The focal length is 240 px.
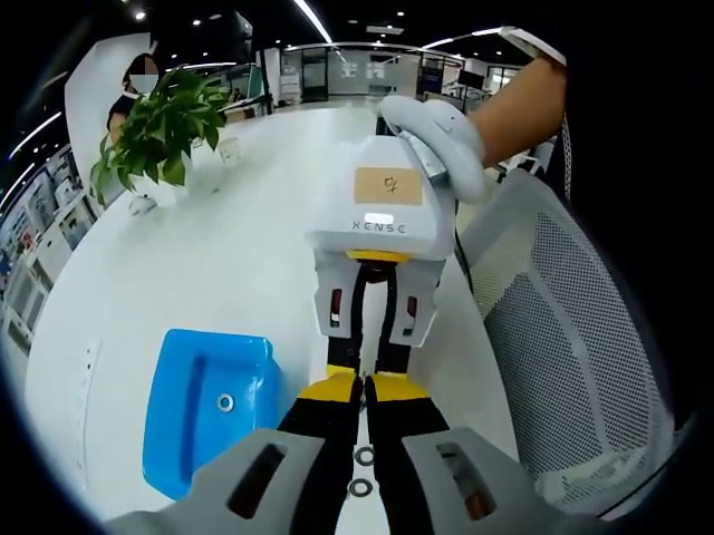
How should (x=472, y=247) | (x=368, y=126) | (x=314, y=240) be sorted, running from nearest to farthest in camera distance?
(x=314, y=240), (x=472, y=247), (x=368, y=126)

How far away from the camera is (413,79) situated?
4292 mm

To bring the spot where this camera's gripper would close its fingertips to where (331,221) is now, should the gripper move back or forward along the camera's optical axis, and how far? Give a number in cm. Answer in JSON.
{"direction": "back", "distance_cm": 2.6}

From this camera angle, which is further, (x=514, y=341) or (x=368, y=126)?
(x=368, y=126)

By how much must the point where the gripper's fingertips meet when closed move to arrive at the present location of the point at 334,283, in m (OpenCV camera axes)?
(-0.022, -0.049, 0.037)

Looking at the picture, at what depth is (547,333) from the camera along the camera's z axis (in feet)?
0.681

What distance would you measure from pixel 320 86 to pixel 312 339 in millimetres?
6432

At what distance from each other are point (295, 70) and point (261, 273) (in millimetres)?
6381

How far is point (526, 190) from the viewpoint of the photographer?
0.237 metres

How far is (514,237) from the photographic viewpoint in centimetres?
26.9

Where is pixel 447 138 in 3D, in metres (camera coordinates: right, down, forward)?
(0.035, -0.054, 0.082)

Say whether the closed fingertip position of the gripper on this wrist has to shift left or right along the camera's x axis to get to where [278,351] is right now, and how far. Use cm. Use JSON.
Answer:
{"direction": "left", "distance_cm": 9.0}

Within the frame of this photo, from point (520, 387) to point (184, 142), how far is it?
73.0cm

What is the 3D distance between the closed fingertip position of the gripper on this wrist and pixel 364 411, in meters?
0.100

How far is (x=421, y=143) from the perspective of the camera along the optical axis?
9.1 centimetres

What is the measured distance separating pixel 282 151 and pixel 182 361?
26.15 inches

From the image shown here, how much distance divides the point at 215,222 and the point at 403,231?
0.424m

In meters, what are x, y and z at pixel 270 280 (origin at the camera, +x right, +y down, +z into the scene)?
(-0.119, 0.015, 0.290)

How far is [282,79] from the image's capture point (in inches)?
166.76

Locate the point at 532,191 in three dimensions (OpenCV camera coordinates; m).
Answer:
(0.216, -0.099, 0.230)

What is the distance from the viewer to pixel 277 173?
52.2 cm

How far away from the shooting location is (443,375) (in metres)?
0.209

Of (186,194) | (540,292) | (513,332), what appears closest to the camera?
(540,292)

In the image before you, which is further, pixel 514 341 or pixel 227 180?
pixel 227 180

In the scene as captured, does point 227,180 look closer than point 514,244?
No

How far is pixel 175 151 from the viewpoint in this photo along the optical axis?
0.330 meters

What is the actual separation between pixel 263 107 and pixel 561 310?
1.951m
